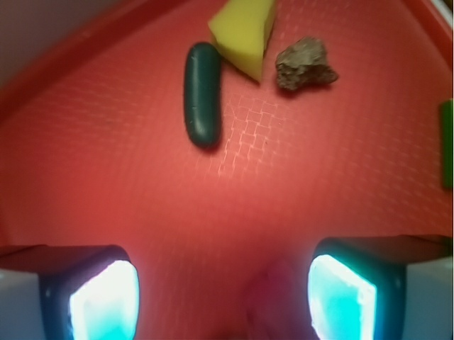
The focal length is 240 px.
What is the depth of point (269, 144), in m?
0.164
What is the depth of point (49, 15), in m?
0.160
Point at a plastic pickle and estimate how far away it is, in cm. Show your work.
Position in the image: (203, 93)
Opposite edges: (202, 42), (202, 148)
Span in the image = 148 - 42 = 106 px
True span ≈ 7.4 cm
Distance = focal length * true span / span in the image = 240 * 7.4 / 106 = 16.8 cm
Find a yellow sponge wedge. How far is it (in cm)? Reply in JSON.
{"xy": [246, 32], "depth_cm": 14.4}
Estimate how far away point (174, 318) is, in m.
0.164
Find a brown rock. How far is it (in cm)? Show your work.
Position in the image: (305, 64)
Opposite edges: (276, 79), (326, 56)
Span in the image = sqrt((326 - 276)^2 + (79 - 56)^2) = 55 px
True span ≈ 3.3 cm
Distance = focal length * true span / span in the image = 240 * 3.3 / 55 = 14.4 cm
